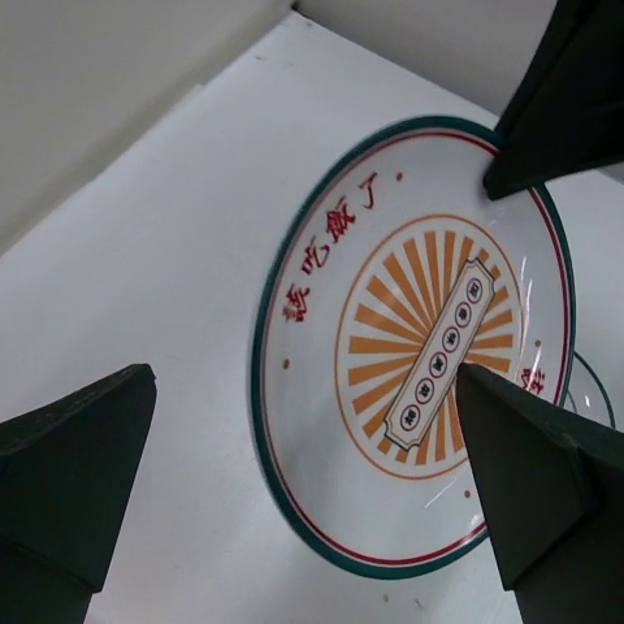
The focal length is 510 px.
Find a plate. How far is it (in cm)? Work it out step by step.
Pixel: (404, 276)
Opposite edges: (298, 532), (491, 203)
Size in the image = √((491 − 298)² + (532 − 203)²) = 381 px
Real size ≈ 15.1 cm
Depth = focal length × real size / size in the image = 510 × 15.1 / 381 = 20.2 cm
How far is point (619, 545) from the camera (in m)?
0.070
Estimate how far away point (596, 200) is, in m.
0.623
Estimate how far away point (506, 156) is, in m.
0.202
